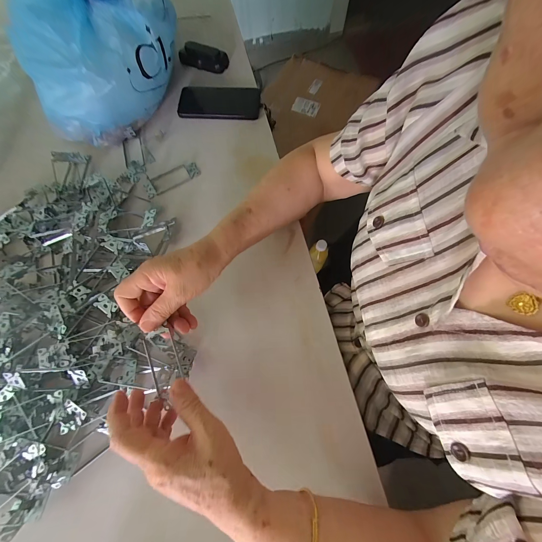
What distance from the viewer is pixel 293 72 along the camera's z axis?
39.92 inches

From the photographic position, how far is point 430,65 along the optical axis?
0.729 ft

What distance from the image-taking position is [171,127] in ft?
1.626

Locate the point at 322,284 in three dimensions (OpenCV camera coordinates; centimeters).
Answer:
(11.1, 2.9, 53.9)

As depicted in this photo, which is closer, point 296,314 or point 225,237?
point 225,237

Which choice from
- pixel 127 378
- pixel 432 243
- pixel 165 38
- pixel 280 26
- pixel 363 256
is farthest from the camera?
pixel 280 26

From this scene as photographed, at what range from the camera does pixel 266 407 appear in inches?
13.38

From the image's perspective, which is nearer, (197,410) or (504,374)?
(504,374)

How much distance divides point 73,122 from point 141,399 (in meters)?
0.490

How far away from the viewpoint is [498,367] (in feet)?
0.619

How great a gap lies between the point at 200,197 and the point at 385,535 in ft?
1.701

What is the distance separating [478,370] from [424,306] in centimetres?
6.2

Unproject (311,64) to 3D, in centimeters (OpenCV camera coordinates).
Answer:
(16.3, -83.4, 99.7)

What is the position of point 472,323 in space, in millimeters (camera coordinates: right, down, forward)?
(169, 44, 207)

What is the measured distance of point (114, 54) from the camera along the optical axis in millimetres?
394

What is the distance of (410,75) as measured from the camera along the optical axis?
0.757 ft

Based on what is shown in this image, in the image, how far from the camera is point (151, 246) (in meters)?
0.412

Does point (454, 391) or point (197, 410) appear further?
point (197, 410)

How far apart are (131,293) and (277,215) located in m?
0.217

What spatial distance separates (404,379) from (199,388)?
25.7 centimetres

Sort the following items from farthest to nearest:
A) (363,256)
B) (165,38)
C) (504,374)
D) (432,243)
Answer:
1. (165,38)
2. (363,256)
3. (432,243)
4. (504,374)

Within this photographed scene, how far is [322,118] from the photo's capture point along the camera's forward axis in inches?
38.06

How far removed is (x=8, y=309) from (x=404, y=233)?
534mm
